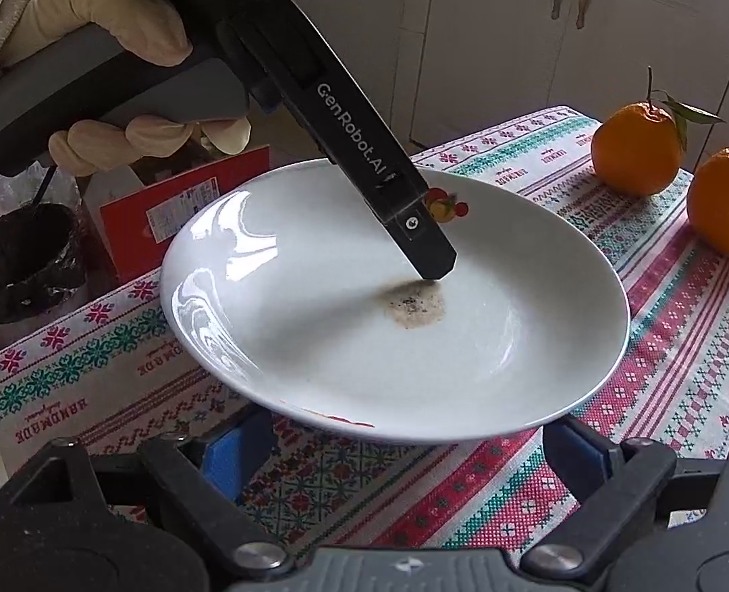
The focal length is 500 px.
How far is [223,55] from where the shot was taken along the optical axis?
0.170 meters

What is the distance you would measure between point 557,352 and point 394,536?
0.095 meters

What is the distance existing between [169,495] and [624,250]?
0.343m

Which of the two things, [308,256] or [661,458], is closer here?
[661,458]

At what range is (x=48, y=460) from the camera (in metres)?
0.078

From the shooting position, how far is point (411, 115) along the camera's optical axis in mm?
1367

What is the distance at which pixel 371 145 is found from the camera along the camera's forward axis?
15.5cm

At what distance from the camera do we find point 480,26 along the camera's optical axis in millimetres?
1069

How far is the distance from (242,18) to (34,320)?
31.98 inches

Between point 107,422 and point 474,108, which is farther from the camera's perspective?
point 474,108

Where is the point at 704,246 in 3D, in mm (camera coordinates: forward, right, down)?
(345, 278, -41)

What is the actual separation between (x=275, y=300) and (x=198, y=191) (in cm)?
66.8

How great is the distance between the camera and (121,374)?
0.225 m

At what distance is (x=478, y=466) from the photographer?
20.5cm

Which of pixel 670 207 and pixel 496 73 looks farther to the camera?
pixel 496 73

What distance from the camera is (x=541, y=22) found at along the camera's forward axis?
95.6cm

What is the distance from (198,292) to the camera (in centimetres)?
16.1

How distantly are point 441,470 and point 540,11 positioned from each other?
3.551 feet

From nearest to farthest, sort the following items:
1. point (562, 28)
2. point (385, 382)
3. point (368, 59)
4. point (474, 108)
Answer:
point (385, 382) < point (562, 28) < point (474, 108) < point (368, 59)

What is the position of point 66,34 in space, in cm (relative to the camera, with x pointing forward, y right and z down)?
(15.4, -12.1, -10.2)

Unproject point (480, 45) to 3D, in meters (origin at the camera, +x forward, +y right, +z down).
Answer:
(1.099, 0.272, -0.613)

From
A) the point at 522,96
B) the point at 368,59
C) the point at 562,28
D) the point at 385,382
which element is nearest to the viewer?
the point at 385,382

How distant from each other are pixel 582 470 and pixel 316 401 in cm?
7.9
